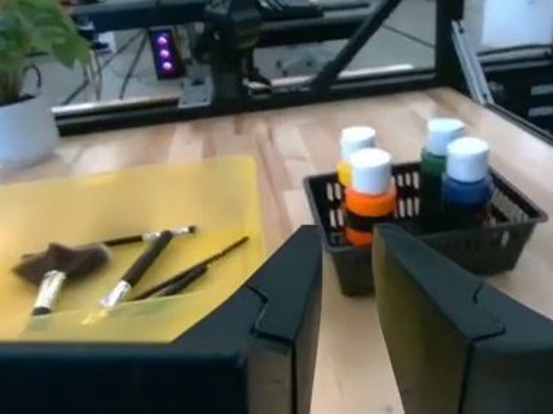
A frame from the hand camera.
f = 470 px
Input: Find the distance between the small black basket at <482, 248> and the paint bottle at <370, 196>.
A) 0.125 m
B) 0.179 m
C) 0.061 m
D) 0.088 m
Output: D)
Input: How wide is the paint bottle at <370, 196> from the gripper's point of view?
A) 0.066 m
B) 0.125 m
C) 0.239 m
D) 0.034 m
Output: D)
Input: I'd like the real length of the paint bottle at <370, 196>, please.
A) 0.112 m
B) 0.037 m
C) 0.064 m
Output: C)
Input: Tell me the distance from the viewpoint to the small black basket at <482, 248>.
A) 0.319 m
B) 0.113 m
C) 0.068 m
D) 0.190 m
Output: A)
